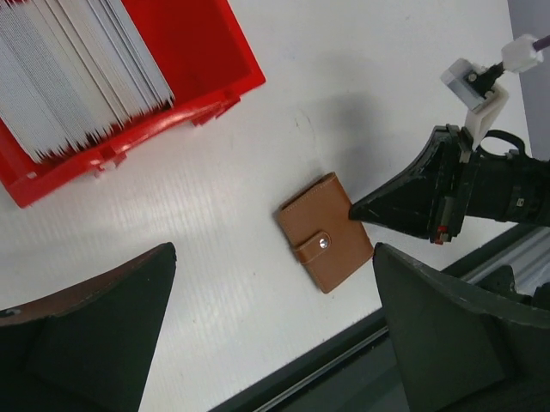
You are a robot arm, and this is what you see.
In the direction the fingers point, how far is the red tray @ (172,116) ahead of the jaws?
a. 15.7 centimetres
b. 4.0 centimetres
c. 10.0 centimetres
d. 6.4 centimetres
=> c
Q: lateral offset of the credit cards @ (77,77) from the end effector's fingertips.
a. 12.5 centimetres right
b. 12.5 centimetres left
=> b
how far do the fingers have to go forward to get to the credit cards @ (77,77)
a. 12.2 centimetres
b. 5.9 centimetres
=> a
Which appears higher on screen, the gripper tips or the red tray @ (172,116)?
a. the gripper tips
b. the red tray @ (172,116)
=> b
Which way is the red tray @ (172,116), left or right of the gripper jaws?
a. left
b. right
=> a
